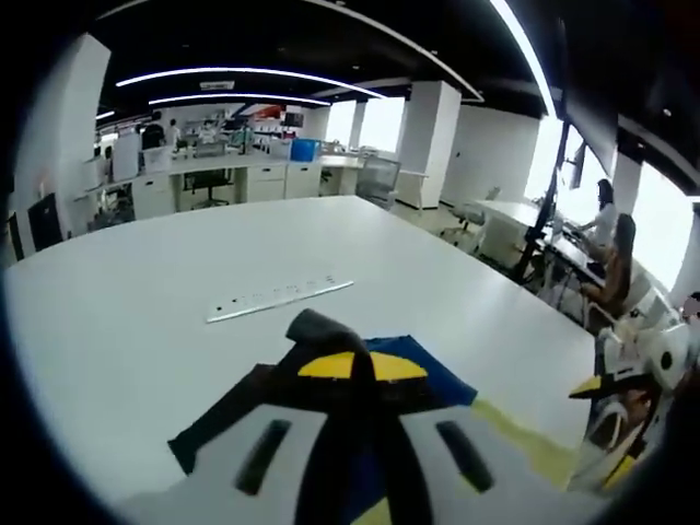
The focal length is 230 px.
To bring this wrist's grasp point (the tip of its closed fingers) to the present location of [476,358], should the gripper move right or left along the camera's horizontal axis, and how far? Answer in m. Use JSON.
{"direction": "right", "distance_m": 0.201}

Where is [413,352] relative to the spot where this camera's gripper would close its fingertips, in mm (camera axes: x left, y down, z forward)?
(-86, 94, 201)

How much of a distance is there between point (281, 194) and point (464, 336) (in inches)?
88.89

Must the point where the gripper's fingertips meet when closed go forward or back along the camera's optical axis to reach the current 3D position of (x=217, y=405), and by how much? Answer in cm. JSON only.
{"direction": "forward", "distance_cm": 7.0}

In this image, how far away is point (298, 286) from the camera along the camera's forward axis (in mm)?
436

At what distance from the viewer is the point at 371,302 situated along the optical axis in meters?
0.431

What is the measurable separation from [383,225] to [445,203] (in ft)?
15.966

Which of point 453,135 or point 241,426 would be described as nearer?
point 241,426

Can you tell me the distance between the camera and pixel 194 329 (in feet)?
0.931

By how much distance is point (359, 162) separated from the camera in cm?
317.9

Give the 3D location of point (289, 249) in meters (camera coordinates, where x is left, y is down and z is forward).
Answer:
(0.174, -0.020, 0.557)

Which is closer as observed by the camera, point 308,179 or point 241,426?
point 241,426

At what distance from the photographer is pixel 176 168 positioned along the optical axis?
1596 mm

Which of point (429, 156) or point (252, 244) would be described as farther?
point (429, 156)

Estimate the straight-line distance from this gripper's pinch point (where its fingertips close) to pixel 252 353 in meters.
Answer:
0.231

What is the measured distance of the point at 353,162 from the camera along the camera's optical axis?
3130 mm

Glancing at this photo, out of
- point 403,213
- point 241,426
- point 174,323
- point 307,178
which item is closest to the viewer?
point 241,426

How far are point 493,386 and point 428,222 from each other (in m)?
3.626

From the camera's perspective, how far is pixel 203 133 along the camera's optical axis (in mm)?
4196

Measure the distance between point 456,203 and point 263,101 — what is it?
621.6 centimetres

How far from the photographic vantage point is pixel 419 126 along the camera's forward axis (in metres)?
3.861

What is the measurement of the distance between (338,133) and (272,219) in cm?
685.6

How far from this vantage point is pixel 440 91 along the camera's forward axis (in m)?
3.295

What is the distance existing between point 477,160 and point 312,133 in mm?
4739

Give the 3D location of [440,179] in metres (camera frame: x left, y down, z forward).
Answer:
(-1.660, -1.603, 4.360)

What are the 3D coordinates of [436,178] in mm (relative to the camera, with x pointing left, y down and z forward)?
(-1560, -1593, 4282)

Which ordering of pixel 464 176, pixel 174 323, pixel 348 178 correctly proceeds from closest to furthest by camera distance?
pixel 174 323 → pixel 348 178 → pixel 464 176
